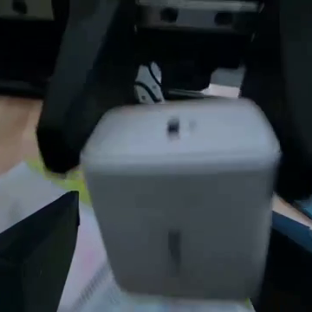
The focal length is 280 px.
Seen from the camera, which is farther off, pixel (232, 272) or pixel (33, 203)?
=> Pixel (33, 203) is more distant.
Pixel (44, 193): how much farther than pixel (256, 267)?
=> Pixel (44, 193) is farther by 246 mm.
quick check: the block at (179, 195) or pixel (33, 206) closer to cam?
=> Closer: the block at (179, 195)
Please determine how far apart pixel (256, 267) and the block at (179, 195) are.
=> Somewhere around 30 mm.
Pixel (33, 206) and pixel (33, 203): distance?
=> Estimated: 5 mm.
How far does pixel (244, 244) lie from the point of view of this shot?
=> Close to 70 mm.
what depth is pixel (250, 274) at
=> The camera is 76 mm from pixel (250, 274).
